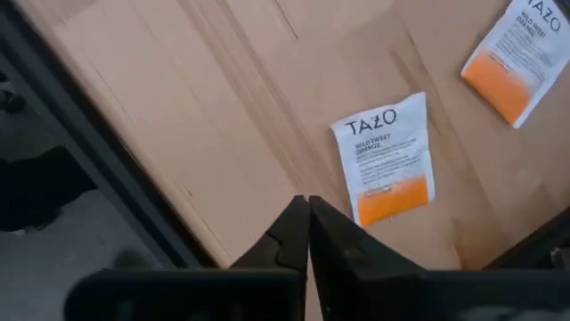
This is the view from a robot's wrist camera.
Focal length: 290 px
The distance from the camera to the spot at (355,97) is 18.6 cm.
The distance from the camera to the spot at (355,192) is 18.9 cm.
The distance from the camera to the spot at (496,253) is 22.6 cm.
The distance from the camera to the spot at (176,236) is 17.5 cm.
